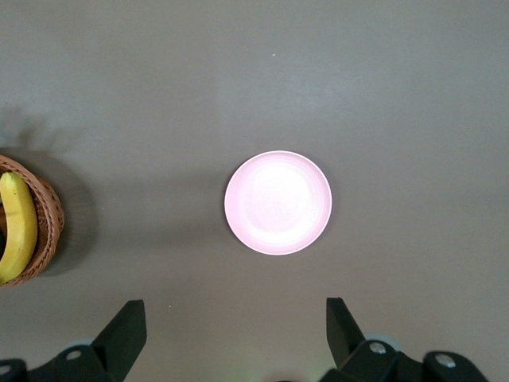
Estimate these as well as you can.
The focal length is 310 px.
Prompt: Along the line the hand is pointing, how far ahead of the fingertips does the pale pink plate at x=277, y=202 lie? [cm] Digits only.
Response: 42.0

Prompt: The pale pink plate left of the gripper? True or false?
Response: false

